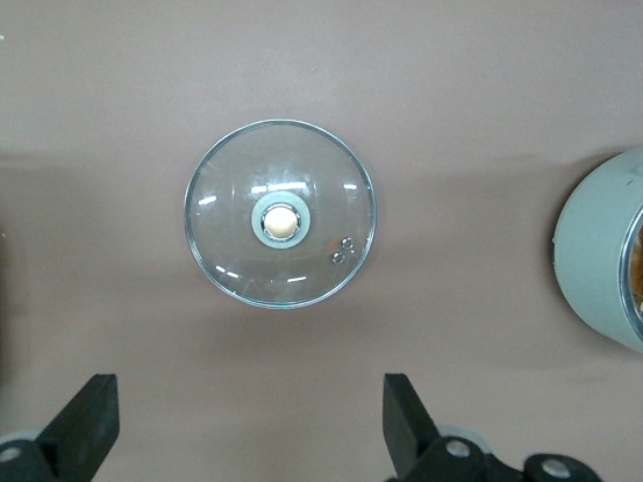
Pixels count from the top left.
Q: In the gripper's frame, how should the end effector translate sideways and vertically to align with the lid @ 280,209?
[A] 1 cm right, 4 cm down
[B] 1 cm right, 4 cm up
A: B
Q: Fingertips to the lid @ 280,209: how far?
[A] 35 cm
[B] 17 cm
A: A
